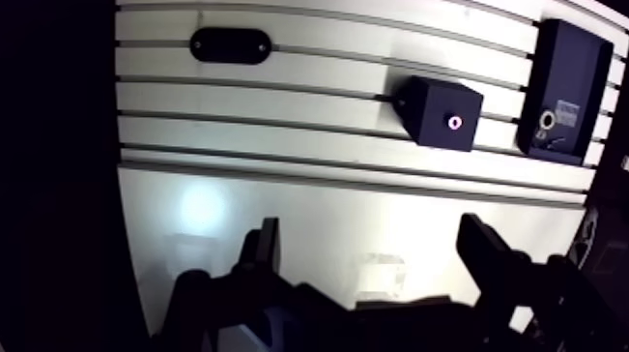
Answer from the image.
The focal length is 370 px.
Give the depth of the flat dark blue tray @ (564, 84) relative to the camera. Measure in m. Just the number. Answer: 0.461
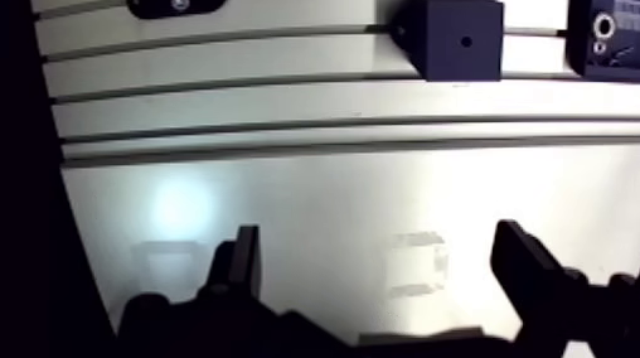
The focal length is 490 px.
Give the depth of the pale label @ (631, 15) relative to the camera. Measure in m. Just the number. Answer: 0.456
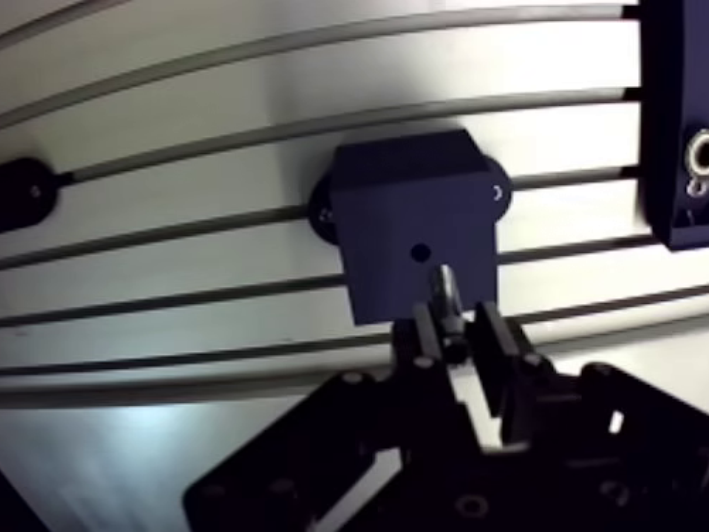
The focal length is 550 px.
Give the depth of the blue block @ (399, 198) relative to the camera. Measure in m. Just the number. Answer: 0.242
